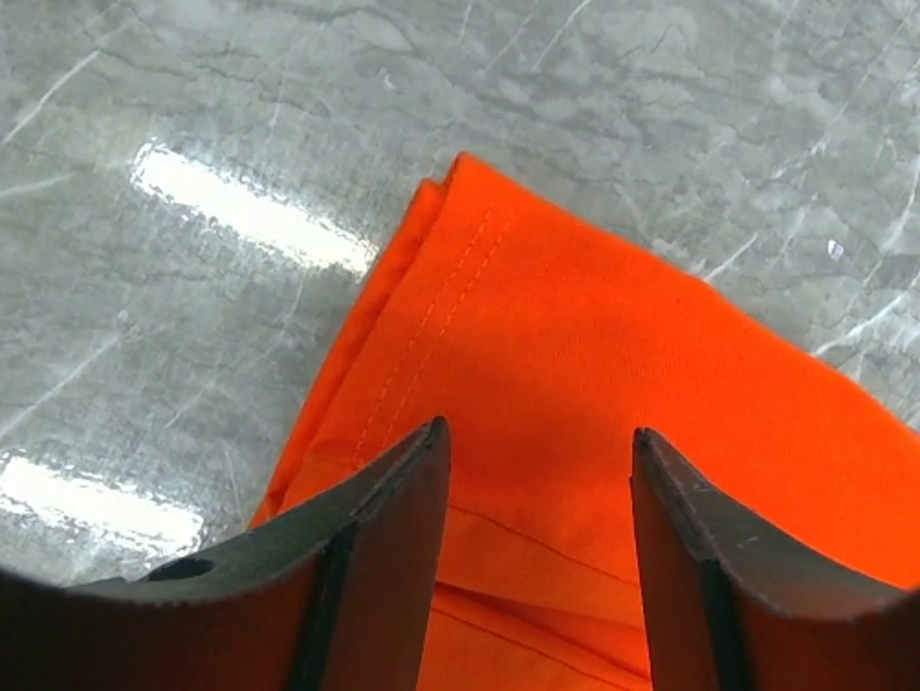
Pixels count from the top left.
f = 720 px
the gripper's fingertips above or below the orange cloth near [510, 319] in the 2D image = Below.
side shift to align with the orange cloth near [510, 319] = Left 1.2 cm.
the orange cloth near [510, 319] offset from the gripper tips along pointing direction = 6.2 cm.
